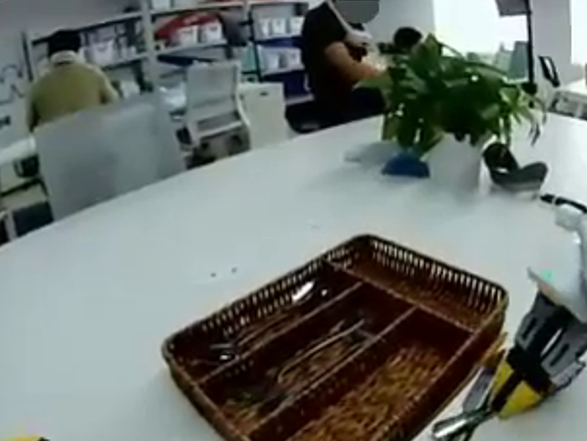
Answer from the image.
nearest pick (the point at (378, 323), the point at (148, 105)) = The point at (378, 323).
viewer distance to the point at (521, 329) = 1.2 feet.
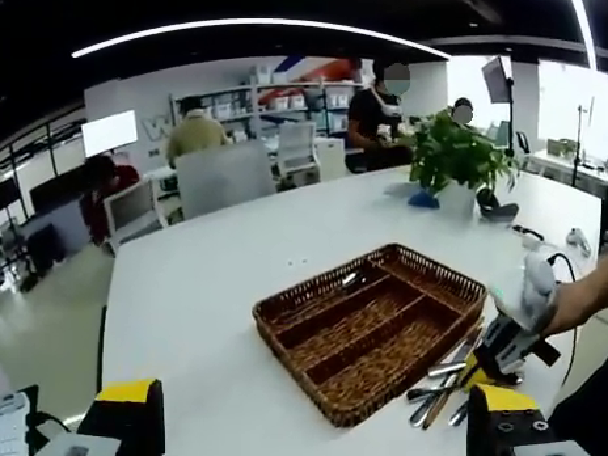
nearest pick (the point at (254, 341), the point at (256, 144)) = The point at (254, 341).
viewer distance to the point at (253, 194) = 4.3 feet.
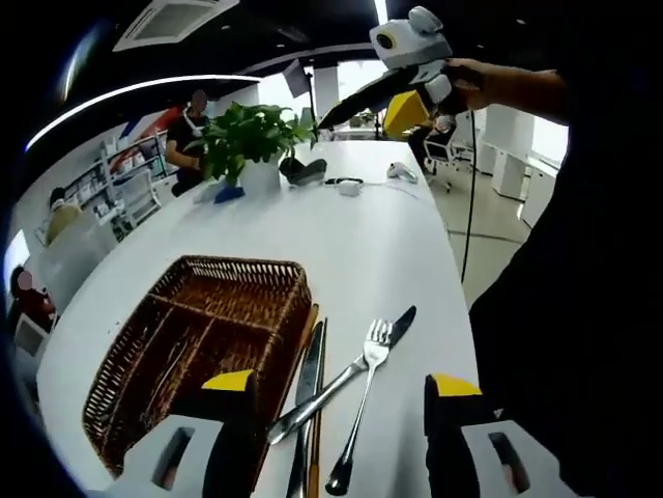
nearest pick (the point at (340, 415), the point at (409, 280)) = The point at (340, 415).
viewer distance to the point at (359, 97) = 0.7 feet.
